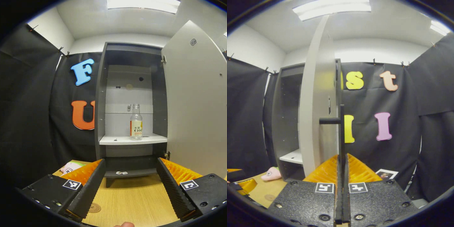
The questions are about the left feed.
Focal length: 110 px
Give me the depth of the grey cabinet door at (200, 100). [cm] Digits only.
23.1

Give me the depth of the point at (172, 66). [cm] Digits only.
37.3

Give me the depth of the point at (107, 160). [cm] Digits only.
61.1

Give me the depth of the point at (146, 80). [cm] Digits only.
71.5

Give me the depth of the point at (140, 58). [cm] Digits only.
56.4

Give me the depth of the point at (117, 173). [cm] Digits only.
43.8

